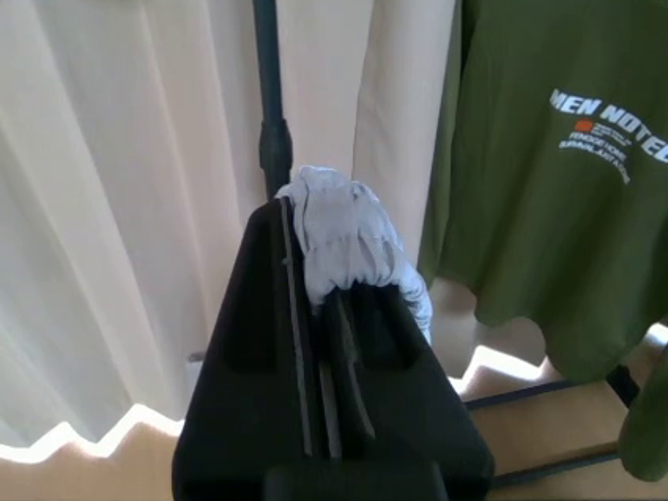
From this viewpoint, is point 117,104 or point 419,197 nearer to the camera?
point 117,104

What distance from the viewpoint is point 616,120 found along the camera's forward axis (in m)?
0.59

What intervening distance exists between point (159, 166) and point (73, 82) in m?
0.19

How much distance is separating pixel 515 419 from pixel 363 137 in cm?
78.6

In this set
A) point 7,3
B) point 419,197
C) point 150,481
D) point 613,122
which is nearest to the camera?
point 7,3

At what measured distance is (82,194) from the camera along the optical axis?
657 millimetres

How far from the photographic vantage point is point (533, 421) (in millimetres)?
1204

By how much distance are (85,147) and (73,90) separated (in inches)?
2.85

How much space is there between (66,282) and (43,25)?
463 mm

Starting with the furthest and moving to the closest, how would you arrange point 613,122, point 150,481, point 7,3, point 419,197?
point 150,481
point 419,197
point 613,122
point 7,3

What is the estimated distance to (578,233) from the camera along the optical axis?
0.69m

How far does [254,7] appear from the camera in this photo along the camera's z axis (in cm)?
41.3

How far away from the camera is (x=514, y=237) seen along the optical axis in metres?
0.74

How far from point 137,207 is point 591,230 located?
1.927ft

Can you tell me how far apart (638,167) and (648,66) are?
0.11 meters

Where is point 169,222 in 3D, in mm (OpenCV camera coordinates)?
(-256, -43, 780)

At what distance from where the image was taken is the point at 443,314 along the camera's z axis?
3.405 ft

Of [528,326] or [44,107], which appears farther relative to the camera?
[528,326]

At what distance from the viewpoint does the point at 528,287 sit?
2.598 ft

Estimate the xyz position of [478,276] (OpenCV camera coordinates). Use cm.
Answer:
(22.1, 4.0, 86.4)

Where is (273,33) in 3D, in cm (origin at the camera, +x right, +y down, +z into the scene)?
(-5.2, -18.2, 42.9)

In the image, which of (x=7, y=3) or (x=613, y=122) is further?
(x=613, y=122)

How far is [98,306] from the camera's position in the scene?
2.864 feet
